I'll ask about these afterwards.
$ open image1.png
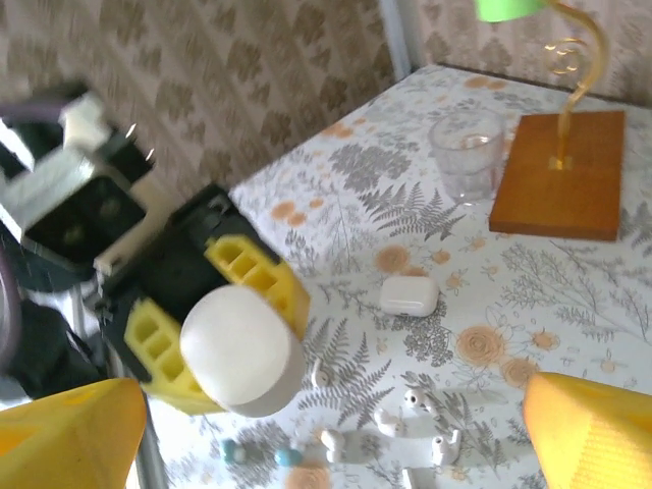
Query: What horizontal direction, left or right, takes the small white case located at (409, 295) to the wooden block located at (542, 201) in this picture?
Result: right
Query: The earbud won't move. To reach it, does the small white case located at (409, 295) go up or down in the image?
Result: down
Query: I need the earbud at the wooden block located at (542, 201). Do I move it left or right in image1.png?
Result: right
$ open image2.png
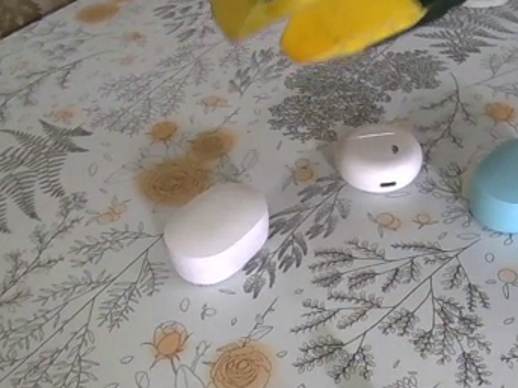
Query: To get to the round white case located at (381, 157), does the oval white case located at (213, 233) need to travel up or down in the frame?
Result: up
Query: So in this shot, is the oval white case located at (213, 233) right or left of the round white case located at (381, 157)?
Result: left
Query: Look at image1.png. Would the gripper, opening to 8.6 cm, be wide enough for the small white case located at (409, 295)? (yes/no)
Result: yes
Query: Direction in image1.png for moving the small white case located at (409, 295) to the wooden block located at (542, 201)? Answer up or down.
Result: up
